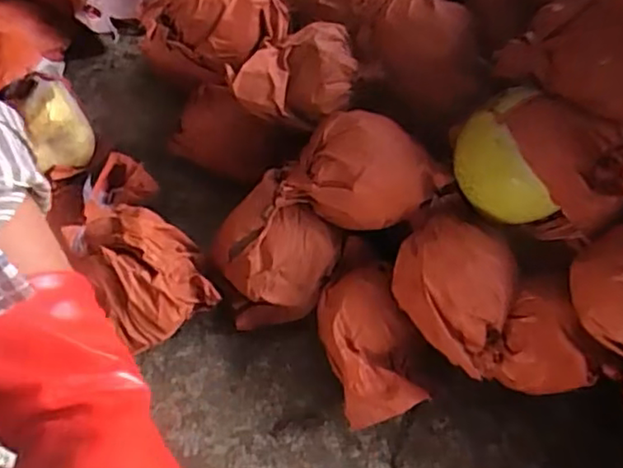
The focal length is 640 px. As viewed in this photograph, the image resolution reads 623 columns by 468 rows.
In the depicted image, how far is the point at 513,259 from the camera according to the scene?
475 mm

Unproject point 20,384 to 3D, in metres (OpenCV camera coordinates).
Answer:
(-0.103, 0.053, 0.226)

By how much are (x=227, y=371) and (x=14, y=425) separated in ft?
0.99

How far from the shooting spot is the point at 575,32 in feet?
1.42

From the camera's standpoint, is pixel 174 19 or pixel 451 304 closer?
pixel 451 304

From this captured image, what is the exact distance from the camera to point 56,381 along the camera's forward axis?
0.23 m

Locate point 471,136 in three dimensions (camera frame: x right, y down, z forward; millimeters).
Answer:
(116, -70, 464)

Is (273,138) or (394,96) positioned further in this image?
(273,138)

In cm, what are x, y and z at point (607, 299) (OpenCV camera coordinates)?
(19.3, 4.3, 41.8)

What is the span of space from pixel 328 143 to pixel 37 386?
30.8 cm

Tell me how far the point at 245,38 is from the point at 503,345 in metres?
0.32

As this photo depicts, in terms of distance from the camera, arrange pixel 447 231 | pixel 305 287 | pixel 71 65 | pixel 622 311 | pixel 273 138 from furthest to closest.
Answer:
pixel 71 65 → pixel 273 138 → pixel 305 287 → pixel 447 231 → pixel 622 311

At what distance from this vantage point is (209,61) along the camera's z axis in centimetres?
54.0

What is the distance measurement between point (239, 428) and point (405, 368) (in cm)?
13.8

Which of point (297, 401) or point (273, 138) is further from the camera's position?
point (273, 138)

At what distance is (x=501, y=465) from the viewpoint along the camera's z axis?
491mm

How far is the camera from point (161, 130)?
0.66 metres

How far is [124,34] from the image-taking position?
74.5 cm

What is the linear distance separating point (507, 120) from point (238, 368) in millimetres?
286

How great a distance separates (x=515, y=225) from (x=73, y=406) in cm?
36.0

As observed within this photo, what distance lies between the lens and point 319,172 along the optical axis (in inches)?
19.00

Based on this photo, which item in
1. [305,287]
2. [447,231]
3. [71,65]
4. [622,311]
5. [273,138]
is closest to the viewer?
[622,311]

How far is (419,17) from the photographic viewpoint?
50.6 cm
